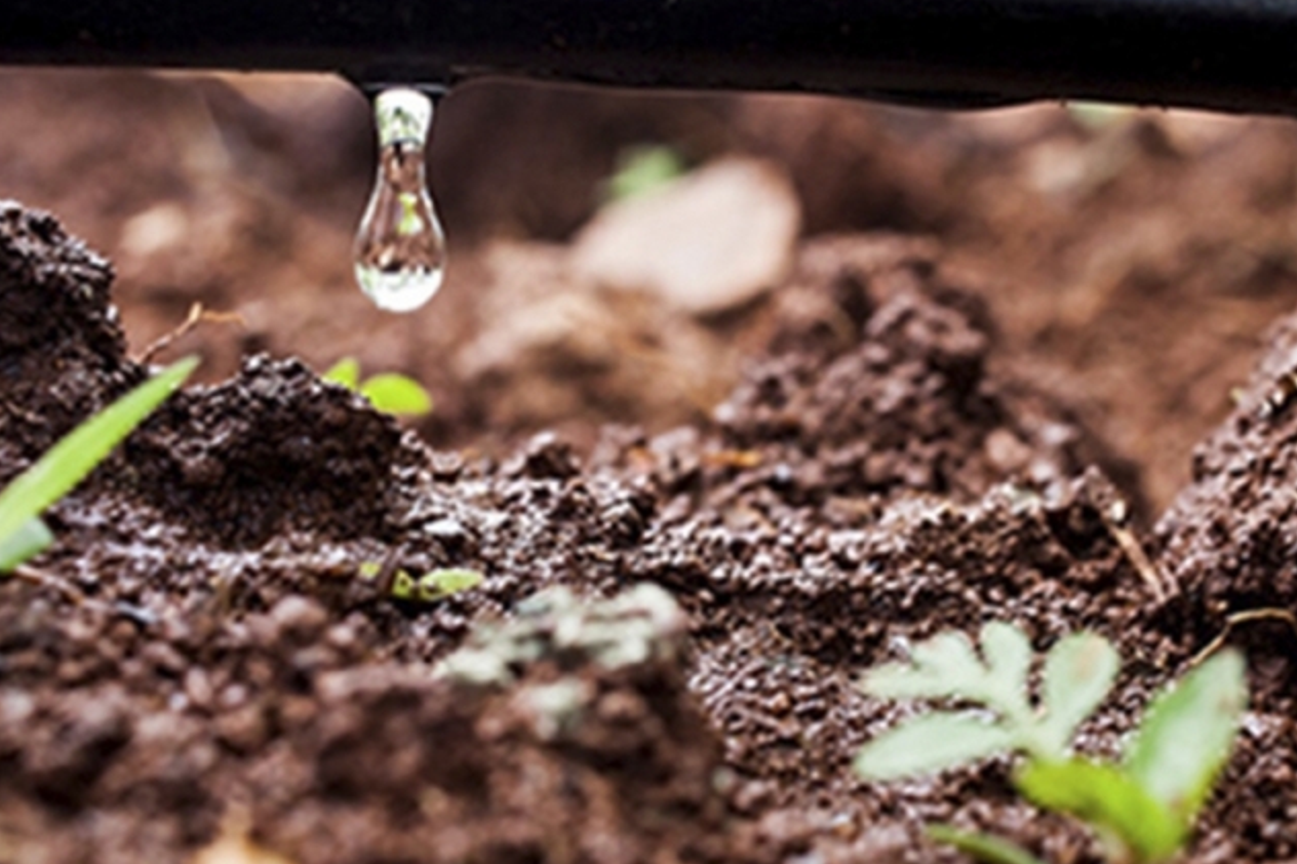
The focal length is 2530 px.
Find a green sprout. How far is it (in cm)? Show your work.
Location: (1043, 735)
Endpoints: (862, 686), (1220, 772)
Size in pixels = sqrt((1220 - 862)**2 + (772 - 686)**2) = 368 px
Physical size ~ 2.3 cm
Depth = focal length * physical size / size in pixels = 2530 * 2.3 / 368 = 15.8 cm
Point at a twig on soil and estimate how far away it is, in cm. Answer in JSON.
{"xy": [187, 327], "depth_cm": 19.0}
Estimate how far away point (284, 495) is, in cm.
18.9
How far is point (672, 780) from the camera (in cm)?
15.4
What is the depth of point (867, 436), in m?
0.235
